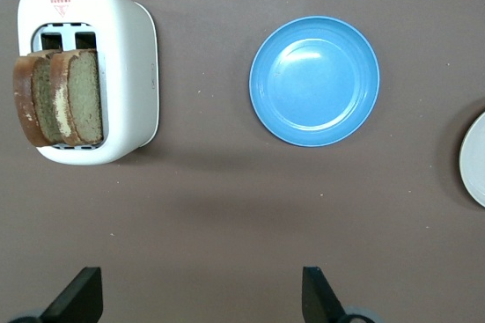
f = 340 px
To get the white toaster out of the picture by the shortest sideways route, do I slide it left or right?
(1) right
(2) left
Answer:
(2) left
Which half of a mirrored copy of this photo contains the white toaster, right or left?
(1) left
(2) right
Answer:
(2) right
